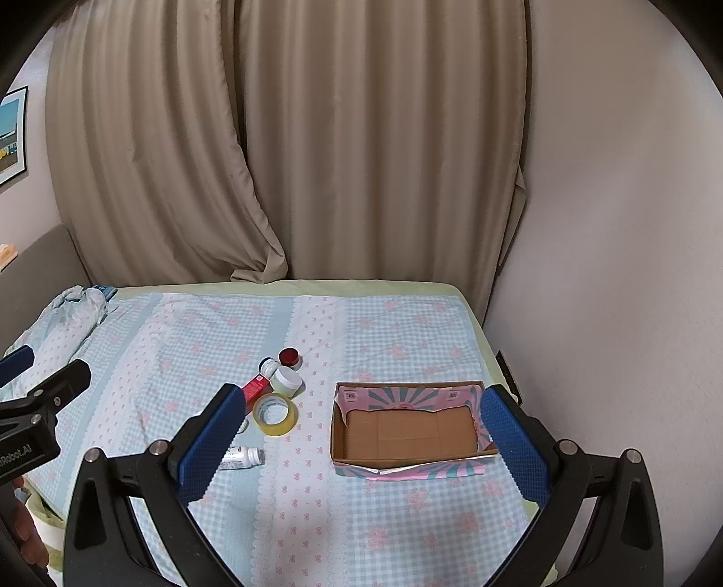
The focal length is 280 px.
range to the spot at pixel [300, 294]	0.950m
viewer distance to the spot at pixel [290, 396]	0.620m
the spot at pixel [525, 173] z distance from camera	0.718m
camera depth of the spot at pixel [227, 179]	0.775m
